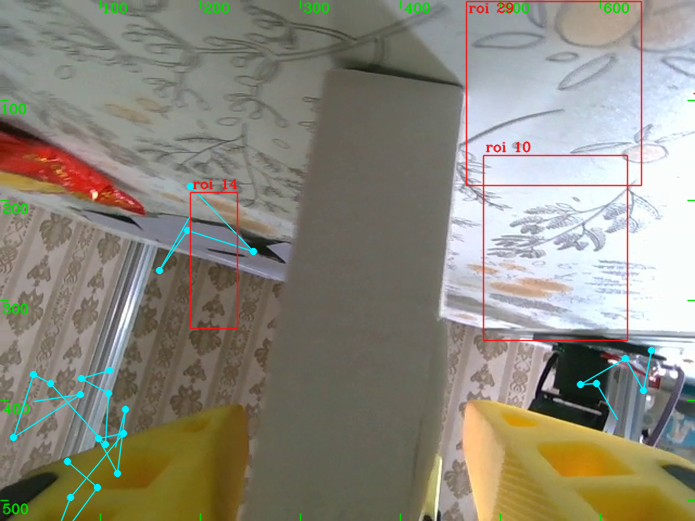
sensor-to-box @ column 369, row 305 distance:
77 millimetres
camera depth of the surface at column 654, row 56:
63 millimetres
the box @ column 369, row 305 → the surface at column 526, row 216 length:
91 millimetres
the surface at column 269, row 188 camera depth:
191 millimetres
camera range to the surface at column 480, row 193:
134 millimetres
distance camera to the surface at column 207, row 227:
338 millimetres
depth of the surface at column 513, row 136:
95 millimetres
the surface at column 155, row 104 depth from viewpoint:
129 millimetres
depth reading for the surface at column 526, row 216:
144 millimetres
